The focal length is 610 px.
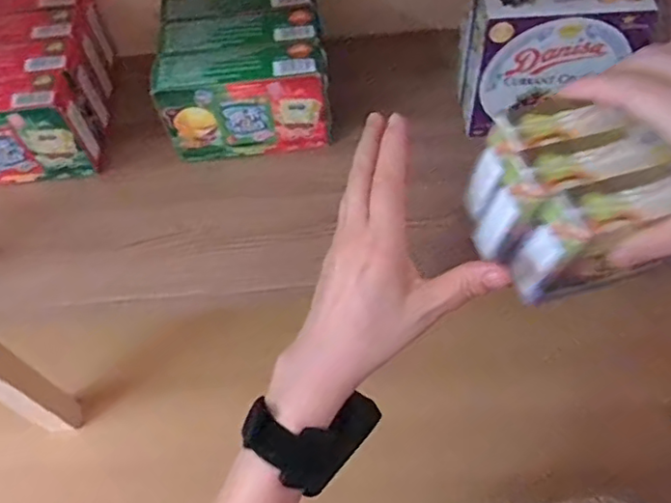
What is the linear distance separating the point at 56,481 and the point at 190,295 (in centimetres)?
41.9

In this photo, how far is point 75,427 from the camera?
2.476ft

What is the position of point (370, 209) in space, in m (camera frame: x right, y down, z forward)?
(0.020, -0.024, 0.349)

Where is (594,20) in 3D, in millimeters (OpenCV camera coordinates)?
(191, -171, 447)

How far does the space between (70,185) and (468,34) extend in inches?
14.64

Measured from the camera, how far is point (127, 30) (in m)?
0.664

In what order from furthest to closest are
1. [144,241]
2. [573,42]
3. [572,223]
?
[144,241] → [573,42] → [572,223]

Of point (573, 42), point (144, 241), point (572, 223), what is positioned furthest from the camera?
point (144, 241)

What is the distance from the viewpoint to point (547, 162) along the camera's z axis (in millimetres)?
319

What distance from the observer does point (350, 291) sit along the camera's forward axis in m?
0.337

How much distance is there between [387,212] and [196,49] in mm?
261

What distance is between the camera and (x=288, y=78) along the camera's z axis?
488 millimetres

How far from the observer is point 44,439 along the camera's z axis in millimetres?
762

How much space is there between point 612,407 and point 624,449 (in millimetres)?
50

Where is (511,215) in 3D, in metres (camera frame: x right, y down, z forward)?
(0.097, -0.020, 0.335)

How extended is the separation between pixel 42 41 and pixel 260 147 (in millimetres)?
205

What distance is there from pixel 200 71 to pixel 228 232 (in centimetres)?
13.5

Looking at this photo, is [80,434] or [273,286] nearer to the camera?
[273,286]

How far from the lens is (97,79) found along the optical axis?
1.883 feet

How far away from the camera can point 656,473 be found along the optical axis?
0.718m

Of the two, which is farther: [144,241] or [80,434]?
[80,434]

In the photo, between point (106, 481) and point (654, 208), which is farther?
point (106, 481)

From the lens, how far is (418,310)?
34.3cm
